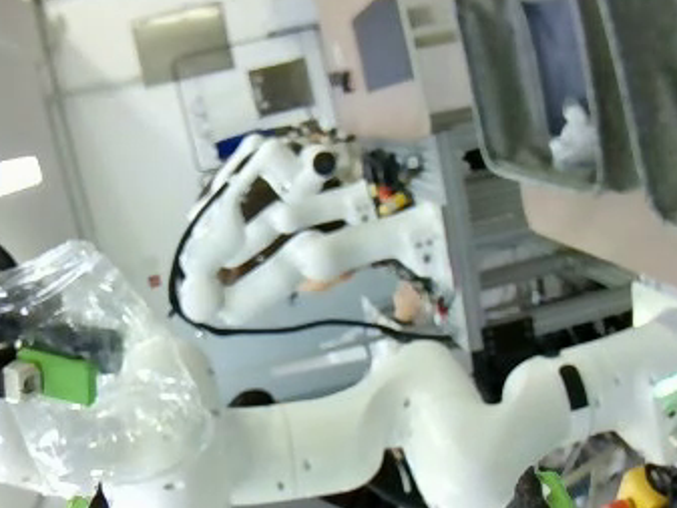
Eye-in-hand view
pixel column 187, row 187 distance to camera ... 591.7 centimeters
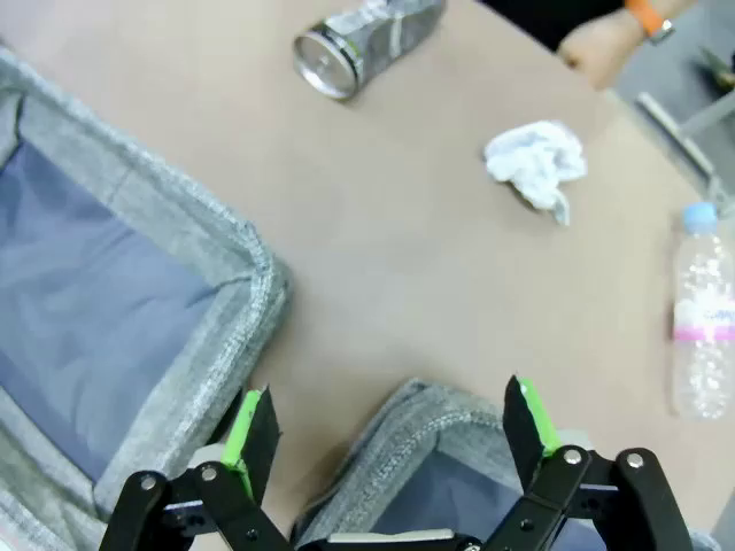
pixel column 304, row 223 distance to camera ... 25.4 centimeters
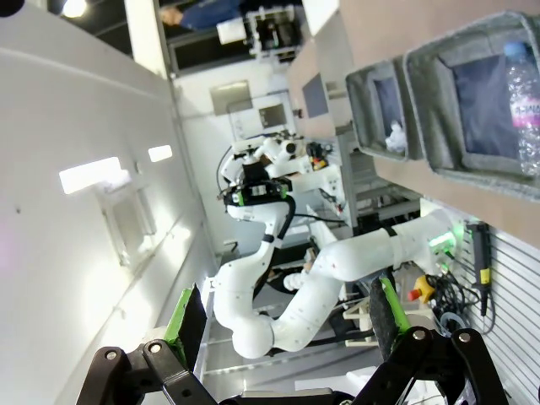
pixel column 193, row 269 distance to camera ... 470.8 centimeters
